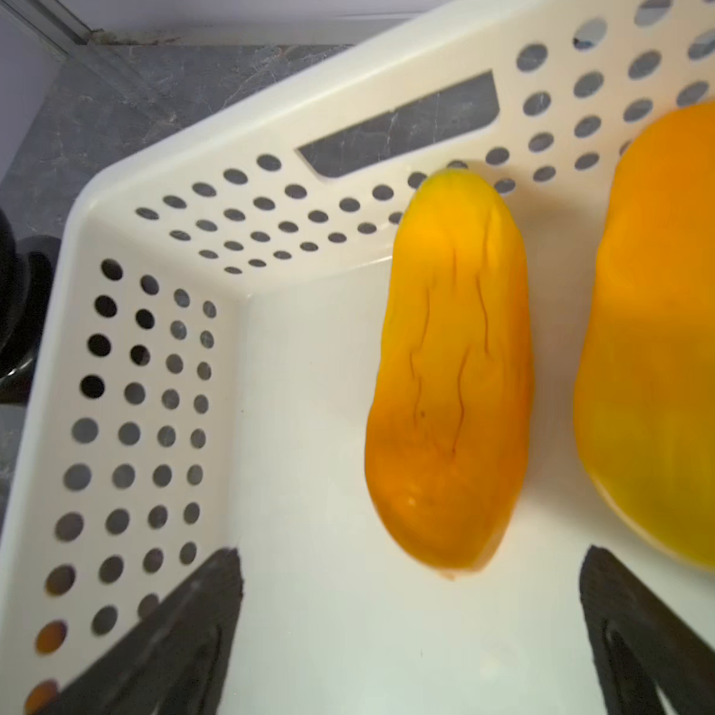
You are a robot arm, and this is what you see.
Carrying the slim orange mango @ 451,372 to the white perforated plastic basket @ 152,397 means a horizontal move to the left in the frame.
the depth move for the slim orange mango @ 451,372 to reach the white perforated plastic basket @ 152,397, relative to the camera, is farther
